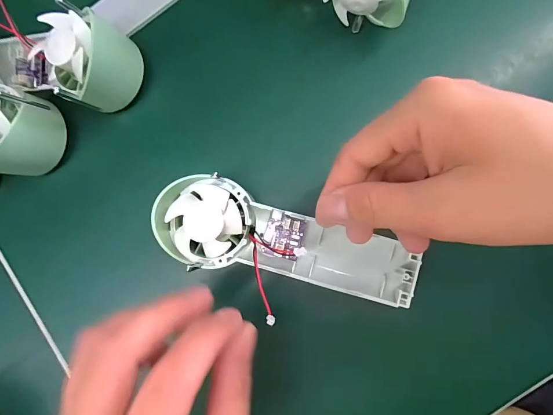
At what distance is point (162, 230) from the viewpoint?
0.716ft

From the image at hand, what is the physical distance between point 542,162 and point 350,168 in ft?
0.249

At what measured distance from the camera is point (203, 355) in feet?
0.451

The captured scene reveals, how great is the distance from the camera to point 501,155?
118 millimetres

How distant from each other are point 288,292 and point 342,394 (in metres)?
0.096

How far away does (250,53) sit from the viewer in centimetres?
27.6

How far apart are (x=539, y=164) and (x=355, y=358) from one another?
23.3cm

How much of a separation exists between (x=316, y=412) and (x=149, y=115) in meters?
0.286

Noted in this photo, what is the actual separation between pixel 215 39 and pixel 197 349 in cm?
23.9

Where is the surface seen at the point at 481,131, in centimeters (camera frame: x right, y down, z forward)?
(7.5, -2.8, 12.1)

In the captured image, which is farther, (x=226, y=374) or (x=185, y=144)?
(x=185, y=144)

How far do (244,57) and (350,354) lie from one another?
27.4 centimetres

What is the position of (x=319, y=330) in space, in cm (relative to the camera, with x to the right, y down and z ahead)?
(3.8, 11.0, 29.6)

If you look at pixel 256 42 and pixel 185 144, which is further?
pixel 185 144

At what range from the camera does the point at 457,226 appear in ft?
0.417

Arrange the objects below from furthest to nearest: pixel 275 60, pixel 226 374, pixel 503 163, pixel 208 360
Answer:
1. pixel 275 60
2. pixel 226 374
3. pixel 208 360
4. pixel 503 163

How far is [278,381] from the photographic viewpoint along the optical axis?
0.279 metres

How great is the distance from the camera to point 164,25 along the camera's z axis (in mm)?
259

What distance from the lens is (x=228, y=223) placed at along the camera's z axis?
0.212 m

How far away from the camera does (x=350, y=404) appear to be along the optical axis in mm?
278

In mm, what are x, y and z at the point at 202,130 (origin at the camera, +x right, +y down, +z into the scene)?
(-67, -70, 299)

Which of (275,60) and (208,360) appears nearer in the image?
(208,360)

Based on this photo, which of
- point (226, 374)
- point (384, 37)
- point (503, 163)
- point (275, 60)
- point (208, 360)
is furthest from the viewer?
point (275, 60)
